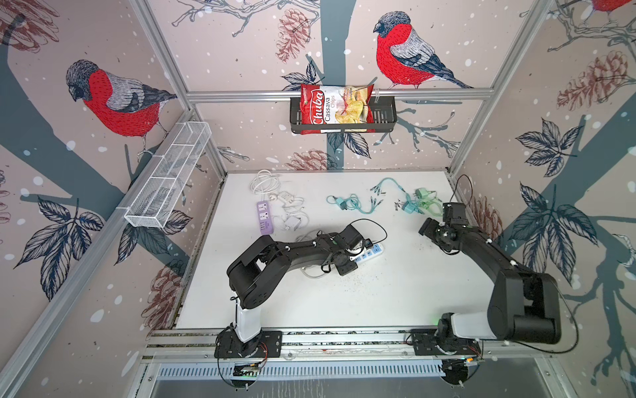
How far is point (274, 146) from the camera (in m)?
1.176
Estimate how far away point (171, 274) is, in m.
0.867
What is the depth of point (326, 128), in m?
0.919
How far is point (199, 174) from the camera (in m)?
1.101
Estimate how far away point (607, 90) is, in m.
0.574
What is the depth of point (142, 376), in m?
0.702
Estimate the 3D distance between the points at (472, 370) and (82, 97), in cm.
126.0
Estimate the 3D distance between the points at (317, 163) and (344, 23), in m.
0.628
